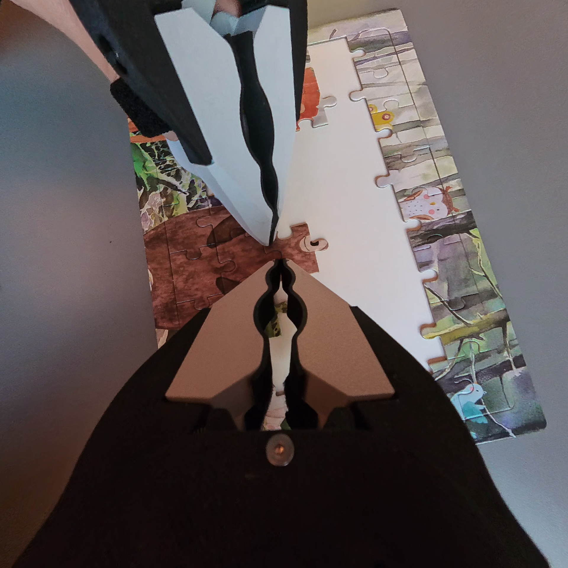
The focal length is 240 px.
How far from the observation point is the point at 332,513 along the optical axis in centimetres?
4.2

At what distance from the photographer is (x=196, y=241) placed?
0.161 meters

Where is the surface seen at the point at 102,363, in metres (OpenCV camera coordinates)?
(-0.115, 0.051, 0.152)

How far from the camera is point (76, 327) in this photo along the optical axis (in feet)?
0.510

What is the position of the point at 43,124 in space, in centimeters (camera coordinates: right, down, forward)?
(-18.0, -11.9, 17.8)

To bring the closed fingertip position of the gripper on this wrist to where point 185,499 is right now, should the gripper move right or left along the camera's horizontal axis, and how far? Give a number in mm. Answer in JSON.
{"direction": "left", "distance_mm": 16}

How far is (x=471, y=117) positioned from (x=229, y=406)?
0.232 meters

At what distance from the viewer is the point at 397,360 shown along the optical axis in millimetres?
74

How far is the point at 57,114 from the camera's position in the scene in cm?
17.9

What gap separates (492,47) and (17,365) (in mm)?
394

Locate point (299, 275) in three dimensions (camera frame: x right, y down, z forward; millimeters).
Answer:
(7, -4, 117)

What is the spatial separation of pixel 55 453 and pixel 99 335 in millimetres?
72

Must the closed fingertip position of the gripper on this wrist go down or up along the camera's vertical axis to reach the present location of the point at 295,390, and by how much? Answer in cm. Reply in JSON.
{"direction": "down", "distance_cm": 7.7}

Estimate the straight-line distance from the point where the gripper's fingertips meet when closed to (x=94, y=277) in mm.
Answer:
126

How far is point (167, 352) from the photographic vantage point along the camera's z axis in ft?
0.253

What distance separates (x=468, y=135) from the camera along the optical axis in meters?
0.164

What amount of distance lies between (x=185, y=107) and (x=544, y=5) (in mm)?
285

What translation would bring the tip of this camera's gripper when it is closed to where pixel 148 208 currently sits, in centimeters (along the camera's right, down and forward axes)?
(-9.3, -4.0, 1.3)

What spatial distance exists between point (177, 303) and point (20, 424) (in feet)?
0.393

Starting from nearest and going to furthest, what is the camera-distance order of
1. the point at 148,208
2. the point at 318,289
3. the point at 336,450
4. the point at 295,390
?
1. the point at 336,450
2. the point at 318,289
3. the point at 295,390
4. the point at 148,208

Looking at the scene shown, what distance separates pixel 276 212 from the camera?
0.136m

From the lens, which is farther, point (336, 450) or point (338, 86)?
point (338, 86)

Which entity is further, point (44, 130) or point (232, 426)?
point (44, 130)

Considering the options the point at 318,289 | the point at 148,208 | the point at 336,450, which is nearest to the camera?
the point at 336,450

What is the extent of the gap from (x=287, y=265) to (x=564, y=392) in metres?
0.178

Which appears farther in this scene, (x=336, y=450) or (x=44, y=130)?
(x=44, y=130)

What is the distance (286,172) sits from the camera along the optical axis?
0.128 m
